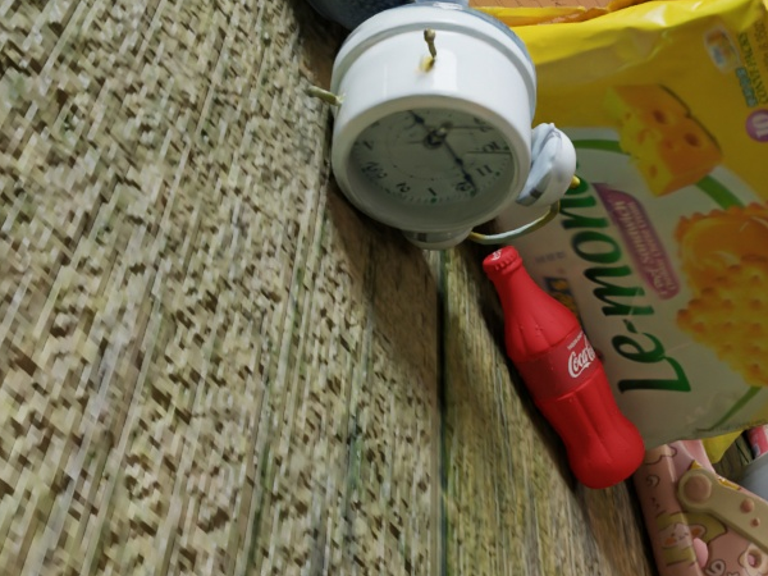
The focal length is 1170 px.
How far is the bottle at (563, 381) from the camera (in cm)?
54.5
